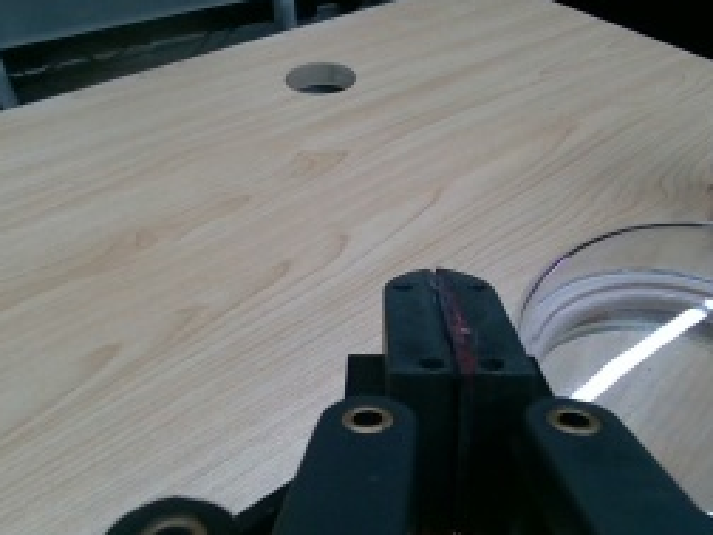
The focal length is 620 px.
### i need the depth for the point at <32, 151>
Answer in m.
0.365 m.

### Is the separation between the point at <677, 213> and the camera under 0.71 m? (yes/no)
Yes.

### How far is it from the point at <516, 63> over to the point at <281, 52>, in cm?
17.4 cm.

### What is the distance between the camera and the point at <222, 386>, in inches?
9.4 in.

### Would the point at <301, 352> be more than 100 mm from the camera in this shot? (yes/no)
Yes.

